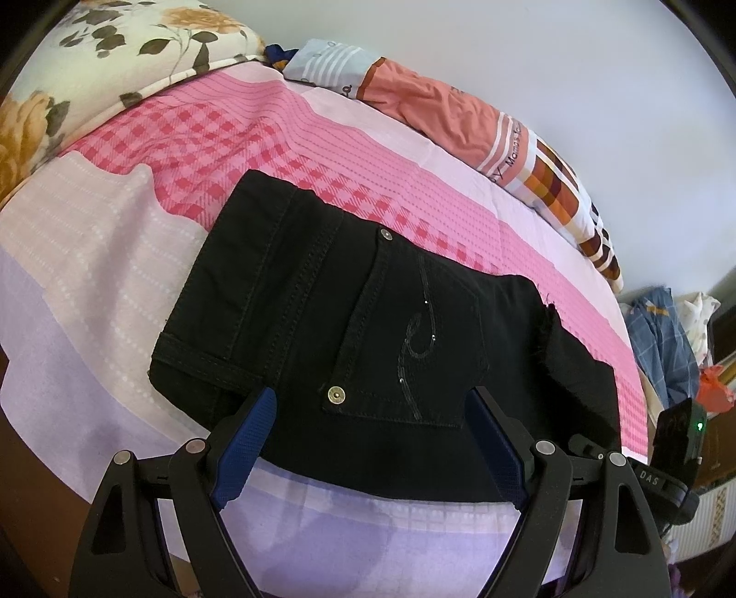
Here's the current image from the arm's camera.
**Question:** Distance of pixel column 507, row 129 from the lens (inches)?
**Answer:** It's roughly 17.0 inches from the lens.

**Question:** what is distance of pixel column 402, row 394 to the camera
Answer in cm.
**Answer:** Its depth is about 16.1 centimetres.

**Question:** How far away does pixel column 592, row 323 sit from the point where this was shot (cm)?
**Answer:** It's roughly 41.0 centimetres from the lens.

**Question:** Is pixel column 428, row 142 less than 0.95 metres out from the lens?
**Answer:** Yes.

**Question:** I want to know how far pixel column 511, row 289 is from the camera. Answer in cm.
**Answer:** About 27.0 centimetres.

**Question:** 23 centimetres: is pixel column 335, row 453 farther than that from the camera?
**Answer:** No.

